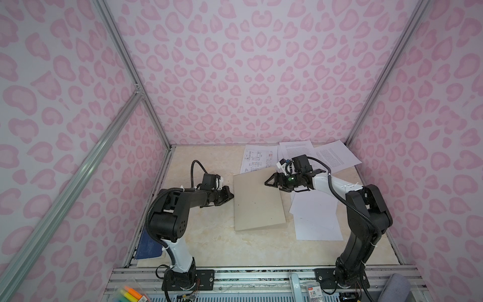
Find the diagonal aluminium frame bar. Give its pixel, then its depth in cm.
(57, 206), 53.3 cm
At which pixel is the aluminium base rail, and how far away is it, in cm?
(240, 283), 74.0 cm
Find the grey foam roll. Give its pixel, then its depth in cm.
(398, 287), 70.0 cm
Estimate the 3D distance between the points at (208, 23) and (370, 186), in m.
0.852
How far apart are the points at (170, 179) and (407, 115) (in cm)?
120.6
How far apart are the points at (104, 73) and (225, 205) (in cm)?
75.4
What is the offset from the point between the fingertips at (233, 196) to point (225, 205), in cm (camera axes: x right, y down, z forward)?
-3.7, 3.5, -4.8
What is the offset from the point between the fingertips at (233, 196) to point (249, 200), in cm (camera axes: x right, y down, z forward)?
8.4, 1.6, -2.0
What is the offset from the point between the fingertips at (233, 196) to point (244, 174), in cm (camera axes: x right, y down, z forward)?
5.6, -11.0, 10.2
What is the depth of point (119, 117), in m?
0.797
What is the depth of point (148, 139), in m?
1.068
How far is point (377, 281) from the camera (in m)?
0.745
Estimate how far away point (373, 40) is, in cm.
81.3
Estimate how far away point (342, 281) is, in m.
0.670
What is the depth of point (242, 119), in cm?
112.5
